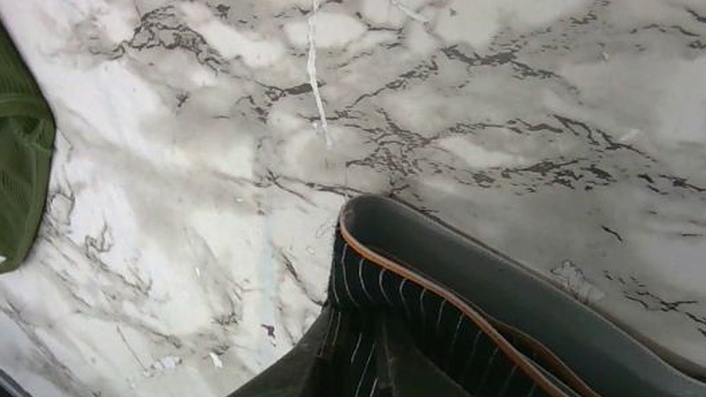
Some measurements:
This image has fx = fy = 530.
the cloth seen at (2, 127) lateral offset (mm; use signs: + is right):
-159
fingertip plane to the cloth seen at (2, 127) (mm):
106
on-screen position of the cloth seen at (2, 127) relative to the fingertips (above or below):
above
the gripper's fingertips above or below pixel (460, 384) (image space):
above
